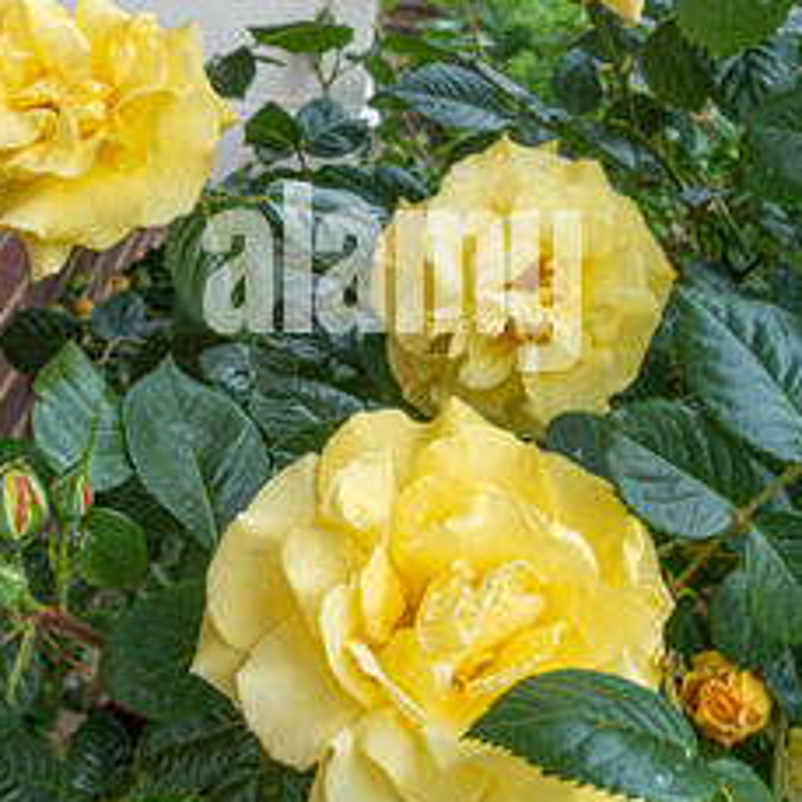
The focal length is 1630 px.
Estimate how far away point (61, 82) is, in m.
0.477
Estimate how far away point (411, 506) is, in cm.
37.8
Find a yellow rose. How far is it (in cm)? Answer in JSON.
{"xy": [432, 646], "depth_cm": 36.4}
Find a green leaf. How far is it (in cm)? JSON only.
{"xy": [600, 737], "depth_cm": 34.0}
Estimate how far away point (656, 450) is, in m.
0.428
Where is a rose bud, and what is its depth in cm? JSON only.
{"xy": [723, 698], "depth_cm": 48.6}
